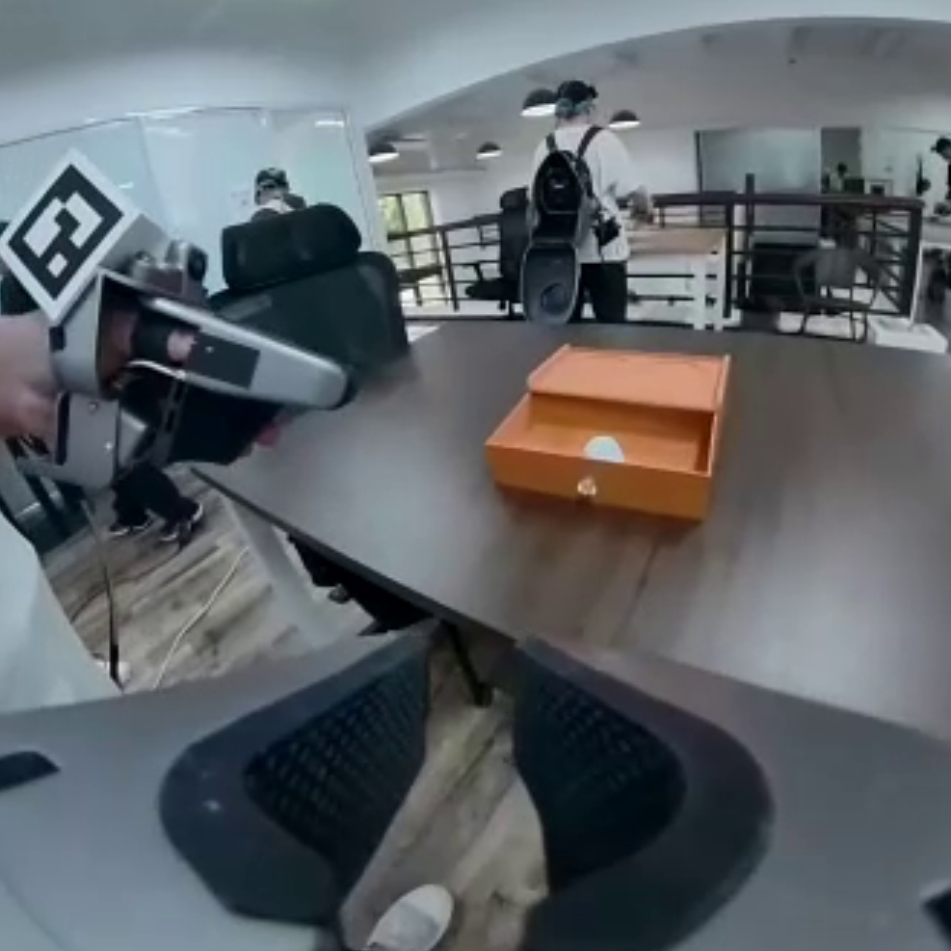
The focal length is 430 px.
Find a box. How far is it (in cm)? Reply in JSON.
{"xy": [660, 406], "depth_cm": 49.9}
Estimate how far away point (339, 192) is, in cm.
403.0
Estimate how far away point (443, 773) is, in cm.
89.2
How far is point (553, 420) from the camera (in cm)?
60.5
